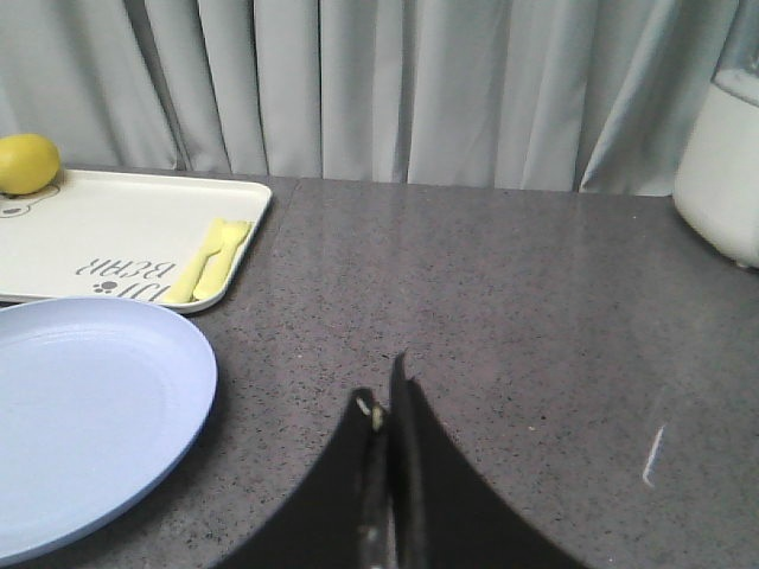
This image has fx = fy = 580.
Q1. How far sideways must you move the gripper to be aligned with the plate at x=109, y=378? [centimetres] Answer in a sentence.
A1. To line the gripper up with the plate at x=109, y=378, it needs to move 19.8 centimetres to the left.

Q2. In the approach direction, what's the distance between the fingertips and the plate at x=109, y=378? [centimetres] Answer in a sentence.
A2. Ignoring sideways offset, the plate at x=109, y=378 is ahead of the fingertips along the gripper's pointing direction by 27.3 centimetres.

